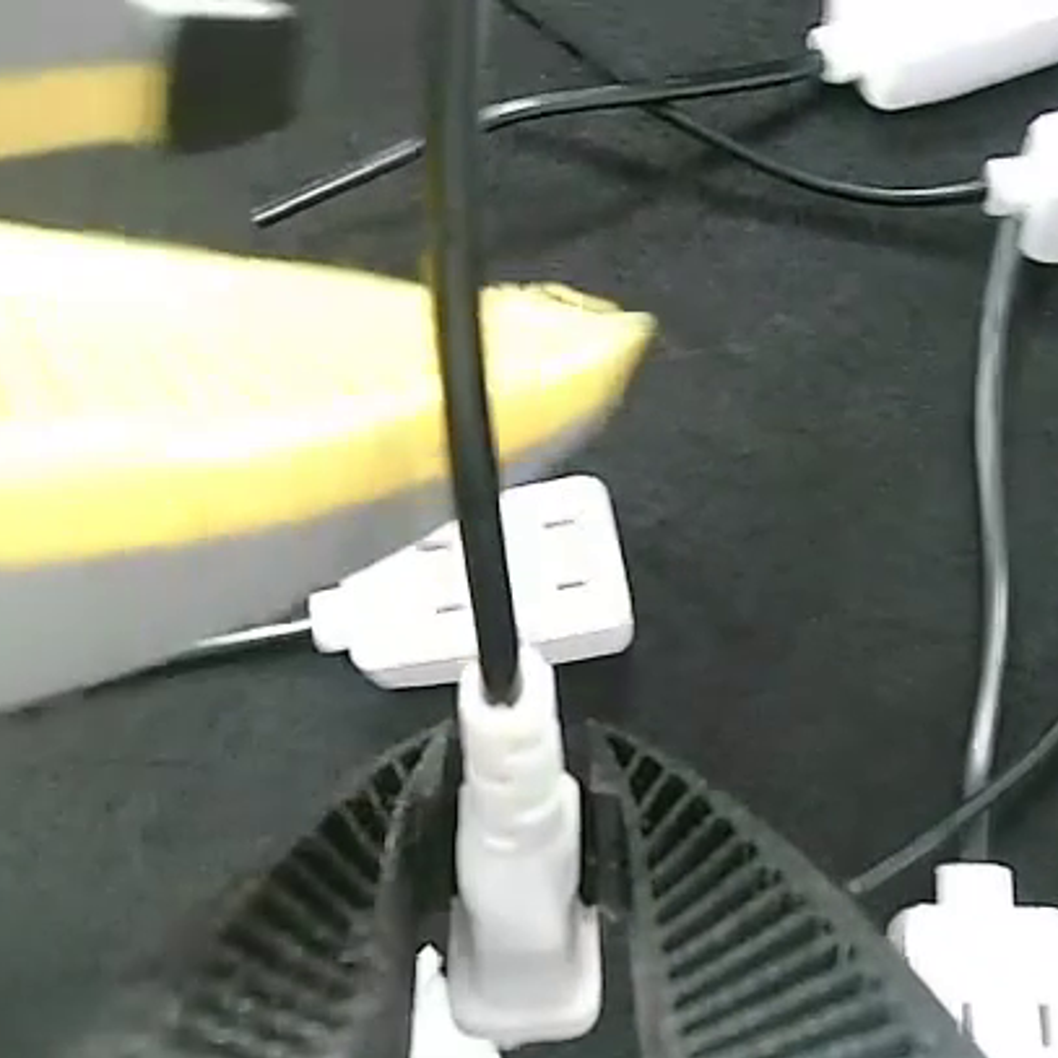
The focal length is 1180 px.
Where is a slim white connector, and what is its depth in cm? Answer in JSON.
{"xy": [523, 929], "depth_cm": 11.8}
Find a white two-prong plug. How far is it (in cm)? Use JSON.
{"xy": [401, 617], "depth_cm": 21.0}
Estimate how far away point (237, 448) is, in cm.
7.6
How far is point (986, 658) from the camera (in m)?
0.220
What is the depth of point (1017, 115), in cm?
26.2
